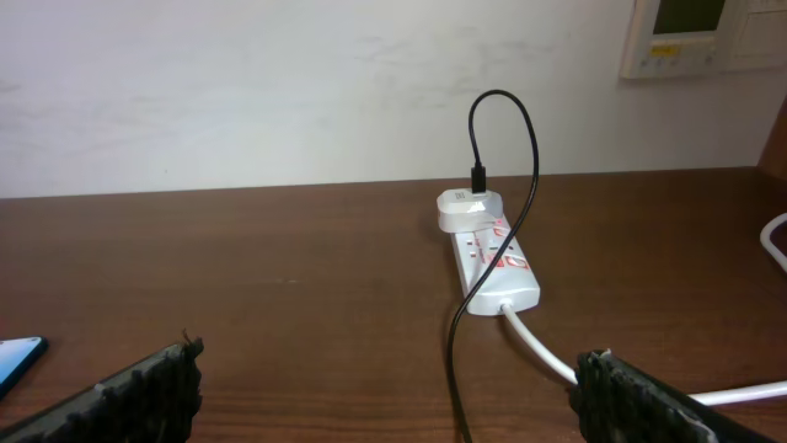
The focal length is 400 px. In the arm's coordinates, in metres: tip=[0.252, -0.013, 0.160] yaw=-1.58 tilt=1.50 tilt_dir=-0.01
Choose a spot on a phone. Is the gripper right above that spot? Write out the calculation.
Phone: at (20, 350)
Going straight down, the gripper lands: below the picture
Error right in the picture ≈ -0.325 m
Error up in the picture ≈ 0.175 m
Picture right, in the arm's axes = (cos(yaw), sin(yaw)) = (cos(-1.58), sin(-1.58)) = (-0.009, -1.000)
Picture up, in the arm's axes = (-sin(yaw), cos(yaw)) = (1.000, -0.009)
Move = error right × picture right + error up × picture up = -0.325 × (-0.009, -1.000) + 0.175 × (1.000, -0.009) = (0.178, 0.323) m
Goal = tip + move = (0.252, -0.013) + (0.178, 0.323) = (0.430, 0.310) m
Length of the move = √(0.178² + 0.323²) = 0.369 m
Lined up (within 0.02 m)? 0.369 ≥ 0.02, so no
